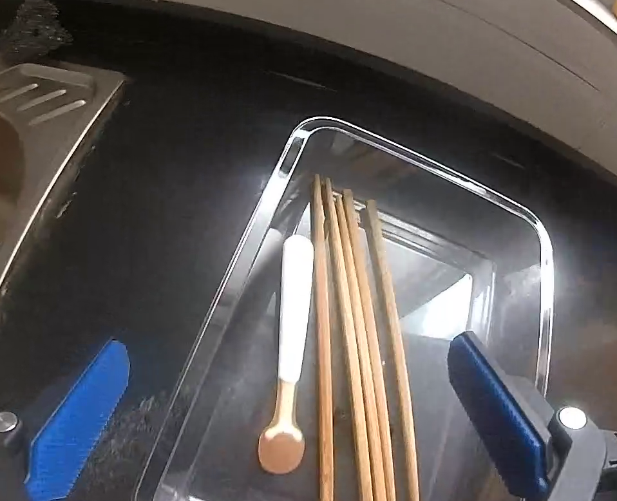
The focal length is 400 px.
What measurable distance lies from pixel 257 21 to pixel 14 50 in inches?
8.85

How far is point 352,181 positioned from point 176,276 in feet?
0.445

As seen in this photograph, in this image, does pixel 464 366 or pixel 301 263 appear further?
pixel 301 263

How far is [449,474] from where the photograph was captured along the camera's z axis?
0.233 m

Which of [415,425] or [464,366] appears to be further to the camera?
[415,425]

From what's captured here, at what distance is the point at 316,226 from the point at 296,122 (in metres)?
0.109

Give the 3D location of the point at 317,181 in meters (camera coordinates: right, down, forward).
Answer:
(0.006, -0.046, 0.263)

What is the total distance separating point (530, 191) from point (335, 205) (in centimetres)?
23.6

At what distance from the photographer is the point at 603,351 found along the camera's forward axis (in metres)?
0.319

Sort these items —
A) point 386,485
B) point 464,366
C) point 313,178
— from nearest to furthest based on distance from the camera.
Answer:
point 464,366 < point 386,485 < point 313,178

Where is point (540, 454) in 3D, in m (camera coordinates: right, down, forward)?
(0.053, 0.047, 0.070)

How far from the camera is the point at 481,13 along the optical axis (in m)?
0.246

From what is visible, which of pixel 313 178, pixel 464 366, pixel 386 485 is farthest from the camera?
pixel 313 178

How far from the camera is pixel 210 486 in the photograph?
7.34 inches

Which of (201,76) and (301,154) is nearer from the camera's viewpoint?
(301,154)

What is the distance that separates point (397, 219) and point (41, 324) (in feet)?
0.838

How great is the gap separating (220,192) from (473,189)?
183 millimetres

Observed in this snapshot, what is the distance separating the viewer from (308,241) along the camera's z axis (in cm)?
24.6

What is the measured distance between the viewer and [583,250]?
361 millimetres

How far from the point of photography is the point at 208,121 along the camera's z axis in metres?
0.292

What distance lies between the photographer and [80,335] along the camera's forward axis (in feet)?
0.674

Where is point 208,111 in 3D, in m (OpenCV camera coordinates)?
(-0.080, -0.111, 0.296)

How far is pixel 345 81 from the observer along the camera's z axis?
0.329m
